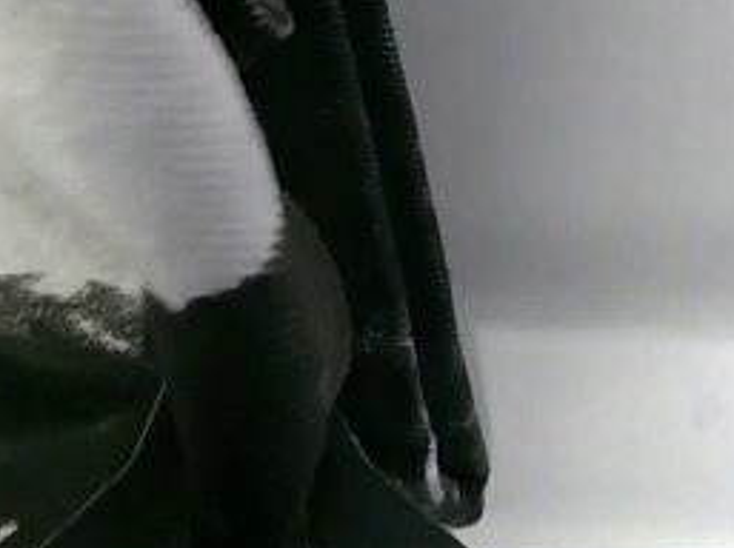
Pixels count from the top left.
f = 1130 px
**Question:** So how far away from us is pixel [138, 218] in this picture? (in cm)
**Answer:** Estimated at 10.6 cm.

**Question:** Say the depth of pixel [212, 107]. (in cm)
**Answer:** Looks like 10.4 cm.

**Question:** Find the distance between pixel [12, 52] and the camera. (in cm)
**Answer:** Estimated at 10.1 cm.

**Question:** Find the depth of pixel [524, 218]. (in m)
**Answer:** Around 0.142 m.

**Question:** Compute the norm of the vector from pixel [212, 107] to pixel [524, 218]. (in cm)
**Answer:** Around 5.1 cm, point to point.

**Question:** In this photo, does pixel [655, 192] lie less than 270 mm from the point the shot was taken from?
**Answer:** yes

